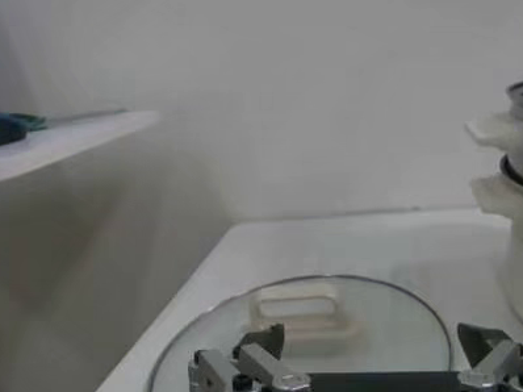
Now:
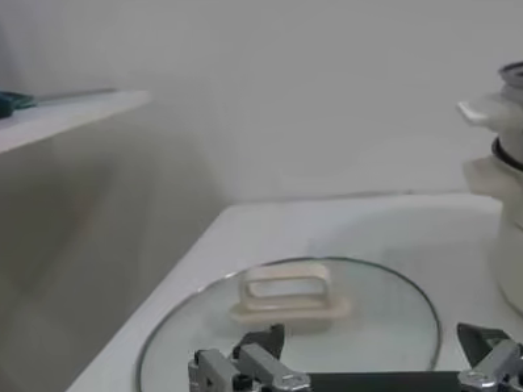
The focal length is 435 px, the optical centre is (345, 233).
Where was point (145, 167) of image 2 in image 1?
[153, 186]
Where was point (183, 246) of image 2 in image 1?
[191, 264]
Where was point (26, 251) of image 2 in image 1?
[36, 270]
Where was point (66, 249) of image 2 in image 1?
[75, 267]
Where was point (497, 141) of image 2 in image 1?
[505, 159]
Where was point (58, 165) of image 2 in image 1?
[68, 184]
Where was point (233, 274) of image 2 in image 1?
[243, 292]
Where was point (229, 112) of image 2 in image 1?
[237, 131]
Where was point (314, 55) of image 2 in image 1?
[321, 75]
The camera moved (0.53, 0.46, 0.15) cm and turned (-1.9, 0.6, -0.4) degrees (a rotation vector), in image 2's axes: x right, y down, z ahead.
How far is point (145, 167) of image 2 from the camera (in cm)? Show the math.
Same point in image 1: (153, 186)
Lens distortion: small
With the camera's turn undone = (153, 186) rotated by (1.9, -0.6, 0.4) degrees = (147, 170)
Shift in y = 170 − 167 = 3 px, too small to triangulate
Depth by eye ≈ 75.0 cm
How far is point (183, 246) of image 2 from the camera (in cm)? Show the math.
Same point in image 1: (191, 264)
Lens distortion: small
With the camera's turn undone = (191, 264) rotated by (1.9, -0.6, 0.4) degrees = (186, 249)
Shift in x = 186 − 183 = 3 px, too small to triangulate
Depth by eye ≈ 80.6 cm
